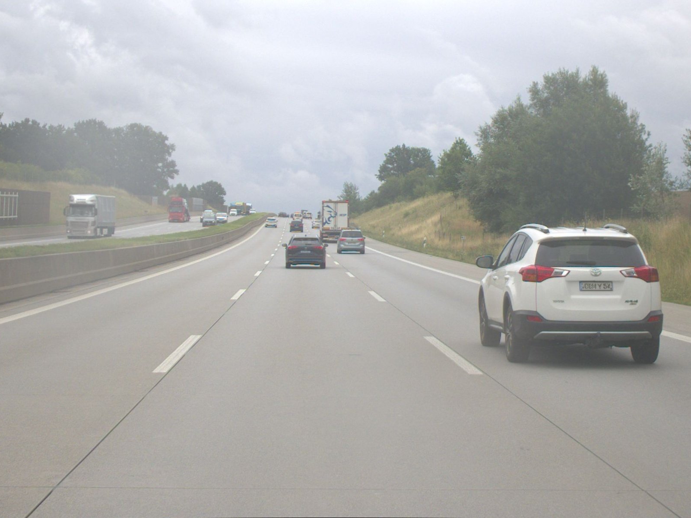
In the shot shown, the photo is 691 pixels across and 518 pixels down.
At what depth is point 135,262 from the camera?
54.5m

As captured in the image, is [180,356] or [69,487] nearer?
[69,487]

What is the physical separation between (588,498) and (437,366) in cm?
876

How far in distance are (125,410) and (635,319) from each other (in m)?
5.78

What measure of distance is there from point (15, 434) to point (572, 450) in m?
4.16

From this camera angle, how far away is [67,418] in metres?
12.2

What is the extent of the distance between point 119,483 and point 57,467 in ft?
2.55

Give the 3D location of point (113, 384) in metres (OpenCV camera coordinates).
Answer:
(-2.35, 1.26, 14.94)

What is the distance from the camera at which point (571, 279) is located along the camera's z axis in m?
15.7

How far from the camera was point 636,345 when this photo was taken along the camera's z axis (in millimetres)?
15637

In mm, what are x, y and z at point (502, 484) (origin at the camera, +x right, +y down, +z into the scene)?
(983, 1399, 9257)

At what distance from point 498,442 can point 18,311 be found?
735 inches

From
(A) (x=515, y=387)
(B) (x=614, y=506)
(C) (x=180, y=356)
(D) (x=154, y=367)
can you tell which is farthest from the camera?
(C) (x=180, y=356)

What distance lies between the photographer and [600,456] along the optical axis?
1046 cm

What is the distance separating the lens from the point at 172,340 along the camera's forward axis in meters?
21.1

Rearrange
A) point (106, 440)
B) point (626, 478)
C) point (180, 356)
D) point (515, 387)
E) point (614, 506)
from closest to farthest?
point (614, 506)
point (626, 478)
point (106, 440)
point (515, 387)
point (180, 356)

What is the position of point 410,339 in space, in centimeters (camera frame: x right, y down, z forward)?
(95, 118, 2189)

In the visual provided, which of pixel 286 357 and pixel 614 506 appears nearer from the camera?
pixel 614 506

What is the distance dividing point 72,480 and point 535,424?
4466 millimetres

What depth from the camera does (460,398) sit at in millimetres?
13938

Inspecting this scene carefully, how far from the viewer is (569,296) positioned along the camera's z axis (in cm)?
1580

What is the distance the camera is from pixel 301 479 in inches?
363

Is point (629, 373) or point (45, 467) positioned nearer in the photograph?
point (45, 467)
